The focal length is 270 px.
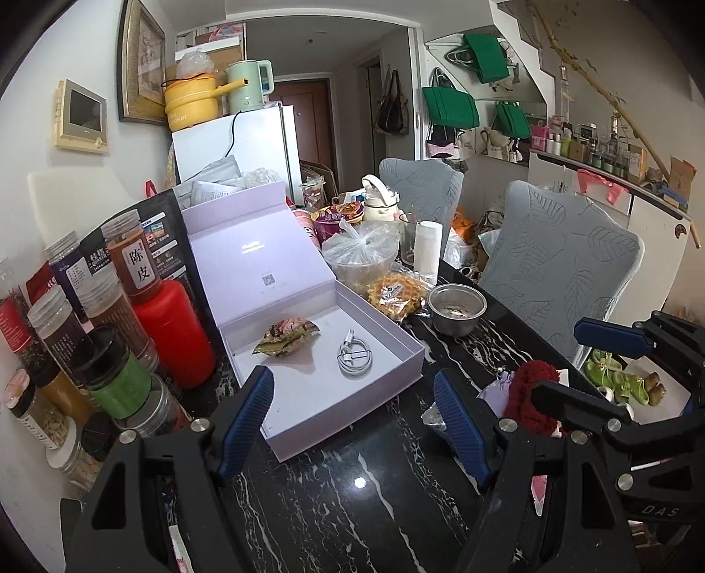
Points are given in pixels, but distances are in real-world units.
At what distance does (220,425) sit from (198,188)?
2.188ft

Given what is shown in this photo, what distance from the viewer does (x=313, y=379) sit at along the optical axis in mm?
367

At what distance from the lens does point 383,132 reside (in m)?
2.077

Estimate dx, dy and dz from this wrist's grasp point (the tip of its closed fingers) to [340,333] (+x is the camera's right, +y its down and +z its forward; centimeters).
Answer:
(-1.7, 2.3, 31.3)

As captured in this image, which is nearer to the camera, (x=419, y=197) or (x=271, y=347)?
(x=271, y=347)

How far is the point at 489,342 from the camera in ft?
1.312

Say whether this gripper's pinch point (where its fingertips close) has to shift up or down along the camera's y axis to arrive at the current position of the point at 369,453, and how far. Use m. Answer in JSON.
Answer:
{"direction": "down", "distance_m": 0.144}

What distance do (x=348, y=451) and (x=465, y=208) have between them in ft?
7.733

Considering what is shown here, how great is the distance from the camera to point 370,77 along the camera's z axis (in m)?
2.387

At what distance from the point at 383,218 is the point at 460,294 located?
0.286 metres

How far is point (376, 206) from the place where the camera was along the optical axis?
2.062 feet

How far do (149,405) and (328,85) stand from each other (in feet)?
13.658

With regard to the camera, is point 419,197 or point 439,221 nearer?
point 439,221

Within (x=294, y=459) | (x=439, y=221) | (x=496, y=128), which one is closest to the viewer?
(x=294, y=459)

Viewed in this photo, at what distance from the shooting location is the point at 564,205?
20.53 inches

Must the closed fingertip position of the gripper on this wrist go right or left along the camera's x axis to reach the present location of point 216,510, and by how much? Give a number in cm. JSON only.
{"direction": "left", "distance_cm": 3.1}

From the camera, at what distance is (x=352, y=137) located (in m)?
3.054

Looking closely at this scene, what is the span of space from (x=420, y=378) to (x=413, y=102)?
204.6 centimetres

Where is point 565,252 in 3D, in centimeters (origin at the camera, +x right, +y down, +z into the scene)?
(53.6, -11.5, 51.4)

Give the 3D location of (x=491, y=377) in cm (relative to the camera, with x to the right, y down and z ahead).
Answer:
(20.3, 11.5, 34.3)

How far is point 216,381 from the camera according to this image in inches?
14.63

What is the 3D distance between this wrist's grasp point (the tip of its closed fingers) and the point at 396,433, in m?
0.214

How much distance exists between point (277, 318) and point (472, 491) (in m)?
0.384

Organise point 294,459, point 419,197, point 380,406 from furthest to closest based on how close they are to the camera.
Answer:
point 419,197
point 380,406
point 294,459

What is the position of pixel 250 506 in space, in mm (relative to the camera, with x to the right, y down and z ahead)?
(-111, 229, 217)

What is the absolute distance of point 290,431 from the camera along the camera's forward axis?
9.89 inches

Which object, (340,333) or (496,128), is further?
(496,128)
